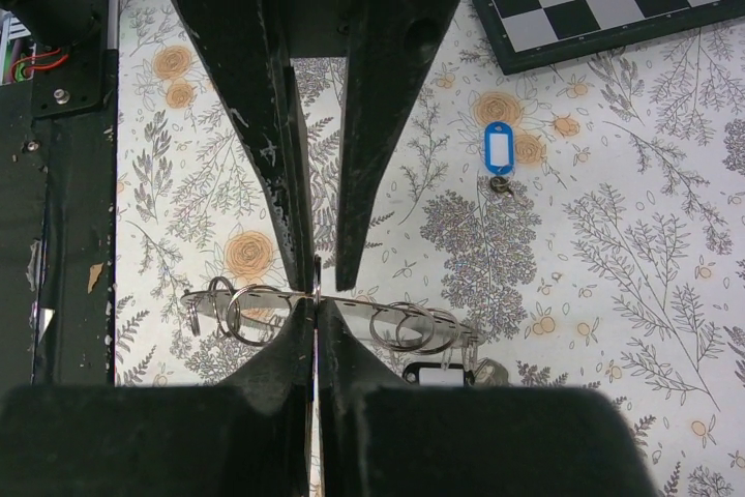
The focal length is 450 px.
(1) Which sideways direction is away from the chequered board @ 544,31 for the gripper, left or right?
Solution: left
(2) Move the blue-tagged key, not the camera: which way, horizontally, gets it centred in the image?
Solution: left
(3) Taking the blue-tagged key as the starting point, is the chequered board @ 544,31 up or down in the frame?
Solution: up
